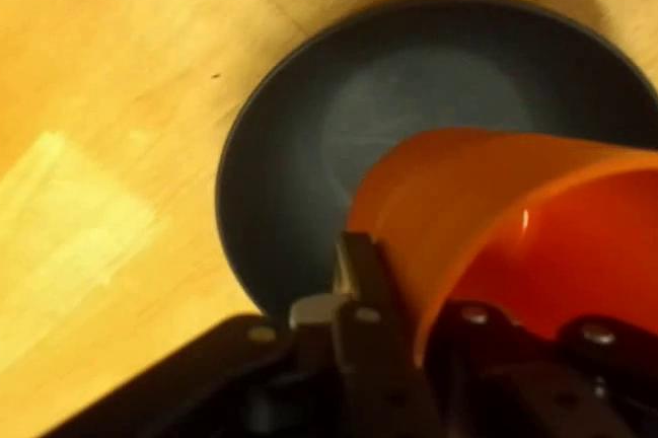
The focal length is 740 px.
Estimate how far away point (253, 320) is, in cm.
12.2
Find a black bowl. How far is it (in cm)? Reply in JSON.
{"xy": [461, 60], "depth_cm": 31.4}
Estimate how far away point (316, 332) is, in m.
0.132
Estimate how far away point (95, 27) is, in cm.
33.3
